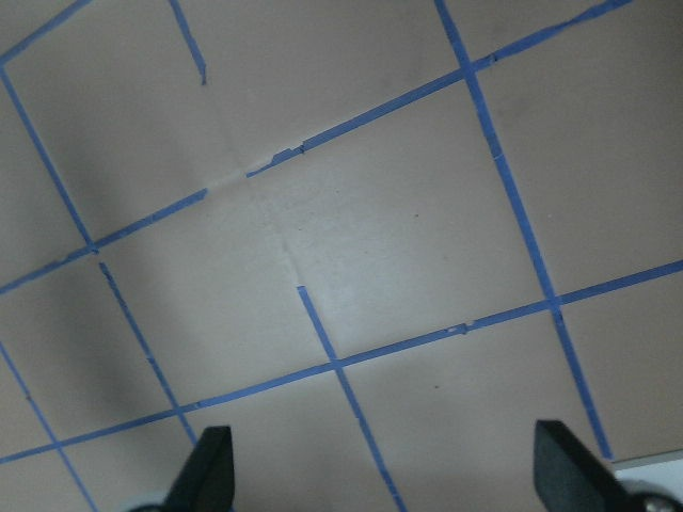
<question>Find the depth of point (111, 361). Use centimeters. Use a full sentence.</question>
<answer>Along the camera's viewing axis, point (111, 361) is 67.3cm out.</answer>
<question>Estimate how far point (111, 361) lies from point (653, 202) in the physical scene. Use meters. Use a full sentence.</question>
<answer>A straight line from point (653, 202) to point (111, 361) would be 0.666m long.</answer>
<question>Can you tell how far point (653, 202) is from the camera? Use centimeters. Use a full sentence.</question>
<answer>Relative to the camera, point (653, 202) sits at a depth of 45.1cm.</answer>
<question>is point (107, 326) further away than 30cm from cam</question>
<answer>Yes.</answer>
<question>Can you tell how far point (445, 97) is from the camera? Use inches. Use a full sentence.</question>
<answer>Measured from the camera, point (445, 97) is 18.6in away.</answer>
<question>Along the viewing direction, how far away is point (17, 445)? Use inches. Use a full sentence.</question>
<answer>The estimated depth of point (17, 445) from the camera is 30.5in.</answer>
